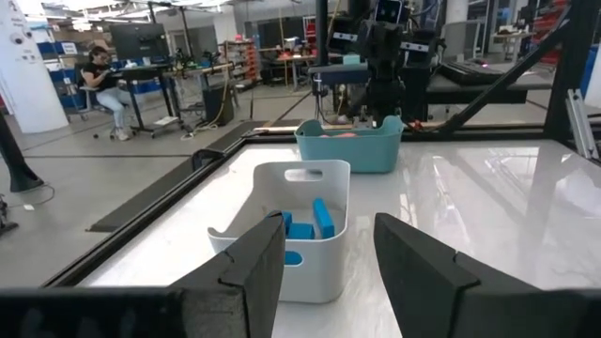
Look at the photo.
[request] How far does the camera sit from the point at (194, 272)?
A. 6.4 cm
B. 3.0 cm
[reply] A.
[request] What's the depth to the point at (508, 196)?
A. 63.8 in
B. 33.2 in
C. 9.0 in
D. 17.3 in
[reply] D.
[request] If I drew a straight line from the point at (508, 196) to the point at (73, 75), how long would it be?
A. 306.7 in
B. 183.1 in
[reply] B.
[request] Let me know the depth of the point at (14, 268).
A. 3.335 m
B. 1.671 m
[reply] B.
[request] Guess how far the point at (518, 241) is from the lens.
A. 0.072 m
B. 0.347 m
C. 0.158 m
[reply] B.
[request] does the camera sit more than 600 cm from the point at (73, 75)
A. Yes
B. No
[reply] B.
